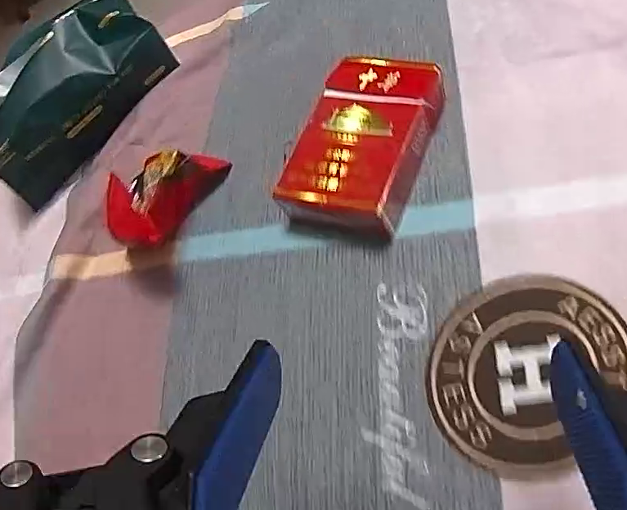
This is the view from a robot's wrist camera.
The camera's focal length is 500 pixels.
Input: Please report the distance between the lens and the spot at pixel x=391, y=359. Give it in centimeters. Round it.
Output: 20 centimeters
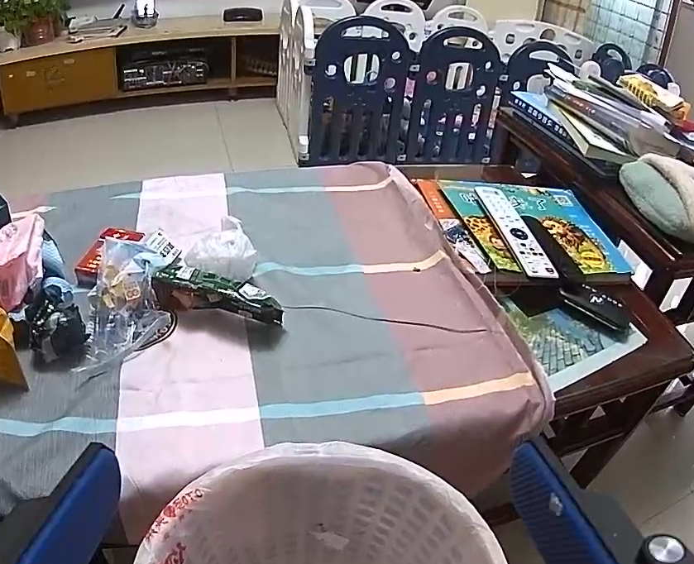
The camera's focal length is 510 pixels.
Input: Please report the distance between the lens and the spot at pixel x=121, y=205. Give it in centimeters. Round it.
Output: 70 centimeters
